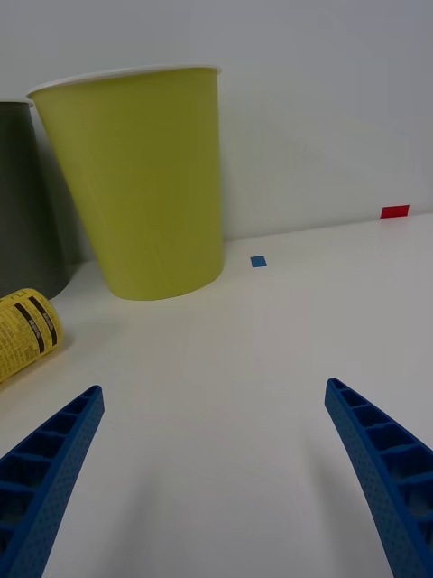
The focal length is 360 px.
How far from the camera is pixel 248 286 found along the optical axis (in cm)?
41.7

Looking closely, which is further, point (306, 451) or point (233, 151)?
point (233, 151)

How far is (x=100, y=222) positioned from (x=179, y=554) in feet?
1.02

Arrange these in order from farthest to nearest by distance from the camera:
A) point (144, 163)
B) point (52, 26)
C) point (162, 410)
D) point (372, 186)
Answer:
point (372, 186), point (52, 26), point (144, 163), point (162, 410)

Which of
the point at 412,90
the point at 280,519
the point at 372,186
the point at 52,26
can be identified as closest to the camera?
the point at 280,519

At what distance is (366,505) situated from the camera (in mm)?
176

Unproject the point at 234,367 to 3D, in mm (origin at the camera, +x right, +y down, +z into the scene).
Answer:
(15, 63, 289)

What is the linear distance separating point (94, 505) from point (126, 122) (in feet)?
0.99

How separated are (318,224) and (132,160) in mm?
345

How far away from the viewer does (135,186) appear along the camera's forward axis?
13.89 inches

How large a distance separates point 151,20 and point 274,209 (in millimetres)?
299

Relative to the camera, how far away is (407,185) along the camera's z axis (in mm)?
553

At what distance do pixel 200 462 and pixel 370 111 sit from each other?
0.51 metres

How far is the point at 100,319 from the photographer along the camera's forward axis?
1.288 feet

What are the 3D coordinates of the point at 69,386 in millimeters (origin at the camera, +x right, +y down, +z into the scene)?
(-122, 81, 293)

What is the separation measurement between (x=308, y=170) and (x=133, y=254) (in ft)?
1.01

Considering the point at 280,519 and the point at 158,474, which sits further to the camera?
the point at 158,474

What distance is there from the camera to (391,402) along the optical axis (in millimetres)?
233

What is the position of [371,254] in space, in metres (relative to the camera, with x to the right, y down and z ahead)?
(0.202, -0.046, 0.457)

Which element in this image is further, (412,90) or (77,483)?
(412,90)

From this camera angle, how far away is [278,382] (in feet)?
0.87

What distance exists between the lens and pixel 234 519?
0.18 metres

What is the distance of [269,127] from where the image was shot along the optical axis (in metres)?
0.50
